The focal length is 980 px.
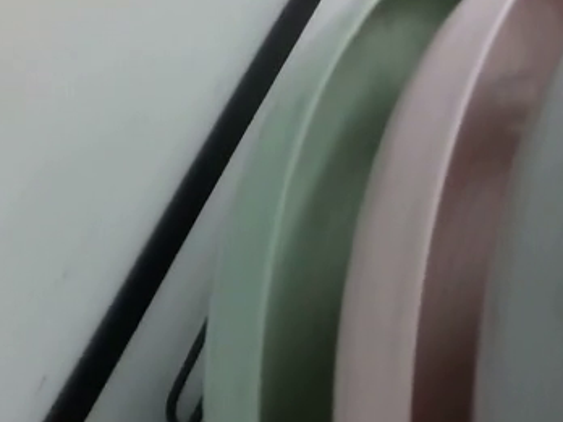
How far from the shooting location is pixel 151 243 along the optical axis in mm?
310

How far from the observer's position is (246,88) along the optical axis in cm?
34.4

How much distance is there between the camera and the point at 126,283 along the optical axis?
11.88 inches

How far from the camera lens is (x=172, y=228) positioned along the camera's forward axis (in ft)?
1.039
